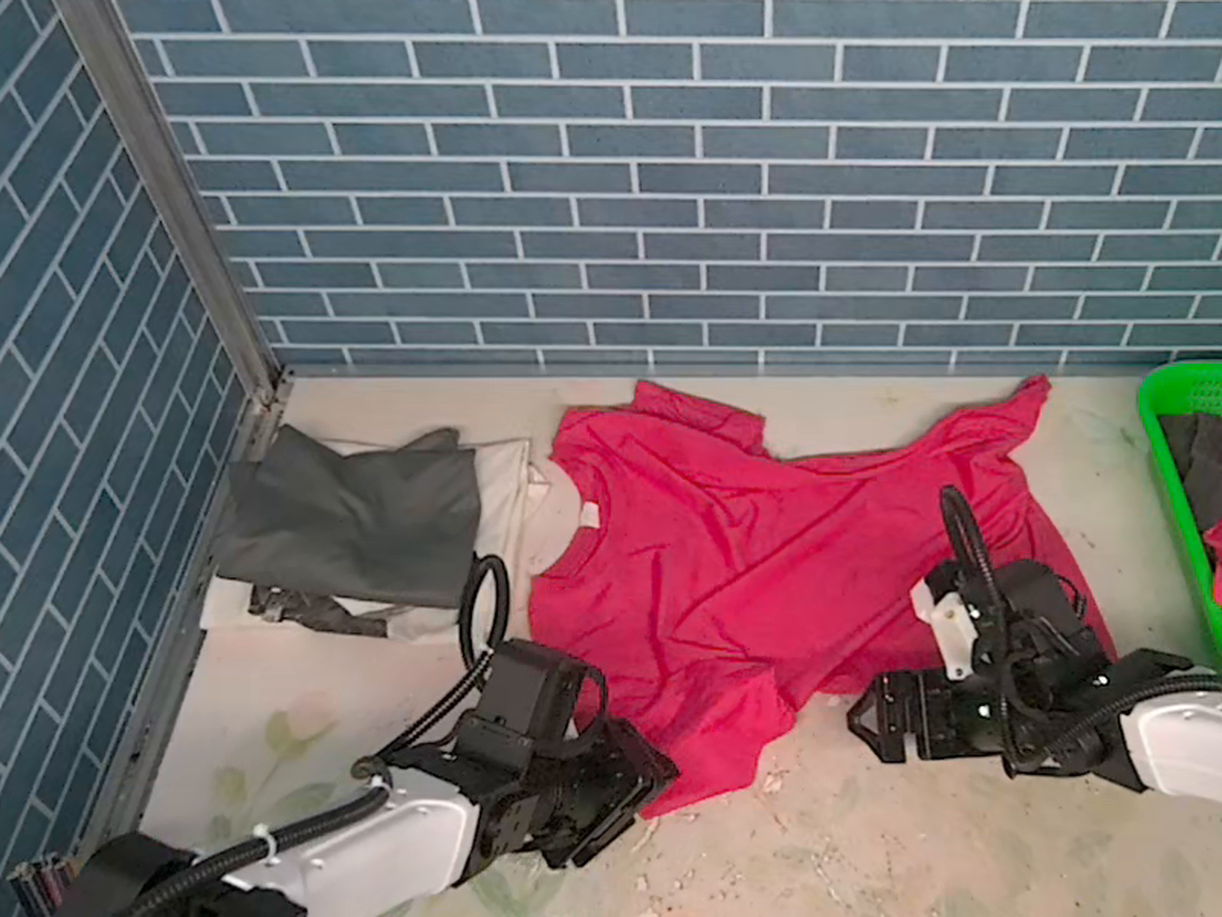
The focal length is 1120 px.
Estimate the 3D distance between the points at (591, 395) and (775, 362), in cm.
21.0
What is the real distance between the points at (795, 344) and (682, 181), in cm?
24.5
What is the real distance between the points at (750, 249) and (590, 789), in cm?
58.4
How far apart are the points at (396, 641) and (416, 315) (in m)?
0.38
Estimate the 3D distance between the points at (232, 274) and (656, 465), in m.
0.48
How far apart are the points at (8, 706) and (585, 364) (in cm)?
63.9
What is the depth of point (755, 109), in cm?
102.3
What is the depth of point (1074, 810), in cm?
92.6
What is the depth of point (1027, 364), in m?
1.27
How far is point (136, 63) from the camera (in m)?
0.98
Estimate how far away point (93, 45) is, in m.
0.94
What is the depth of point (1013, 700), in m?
0.71
